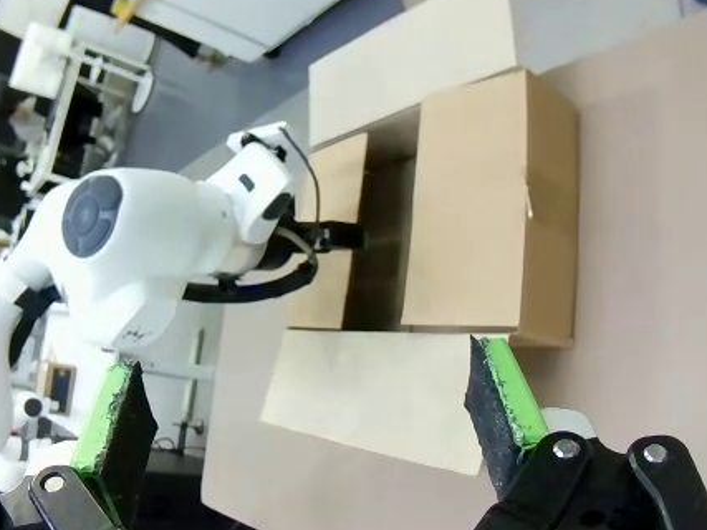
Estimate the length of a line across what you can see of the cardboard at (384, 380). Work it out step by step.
Actual size ≈ 12.2 cm
Edges: (368, 449), (396, 333)
Apparent size = √((396 − 368)² + (449 − 333)²) = 119 px
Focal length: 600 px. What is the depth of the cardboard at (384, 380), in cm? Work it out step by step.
Depth = focal length × actual size ÷ apparent size = 600 × 12.2 ÷ 119 = 61.5 cm
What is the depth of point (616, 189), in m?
0.526
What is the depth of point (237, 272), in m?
0.549
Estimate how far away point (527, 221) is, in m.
0.497
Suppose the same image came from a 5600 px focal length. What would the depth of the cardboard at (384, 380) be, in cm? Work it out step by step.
Depth = focal length × actual size ÷ apparent size = 5600 × 12.2 ÷ 119 = 574.1 cm
